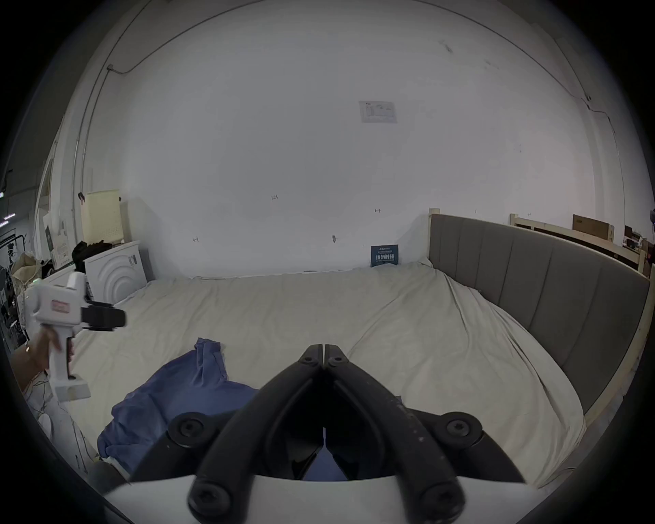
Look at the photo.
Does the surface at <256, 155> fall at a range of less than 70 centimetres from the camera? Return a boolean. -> false
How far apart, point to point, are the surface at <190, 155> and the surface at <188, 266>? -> The distance is about 81.6 centimetres.
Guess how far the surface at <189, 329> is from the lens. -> It's roughly 56.1 centimetres from the lens.
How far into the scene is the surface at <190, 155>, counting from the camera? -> Around 99.6 centimetres.
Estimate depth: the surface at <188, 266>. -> The camera is 122.0 centimetres from the surface at <188, 266>.
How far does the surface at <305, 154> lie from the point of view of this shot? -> 101.5 centimetres from the camera.
